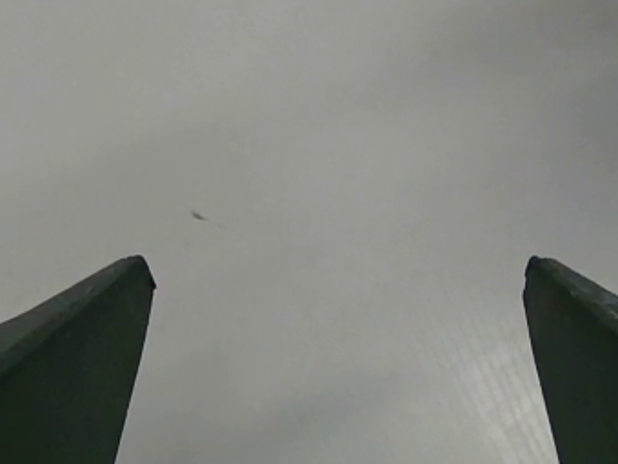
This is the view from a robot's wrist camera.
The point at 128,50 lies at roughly 34.3 cm from the camera.
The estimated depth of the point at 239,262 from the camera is 30.9 cm.
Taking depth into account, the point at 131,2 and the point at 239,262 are 14.5 cm apart.
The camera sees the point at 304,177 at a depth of 31.6 cm.
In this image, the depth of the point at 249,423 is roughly 29.1 cm.
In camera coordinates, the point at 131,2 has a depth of 35.0 cm.
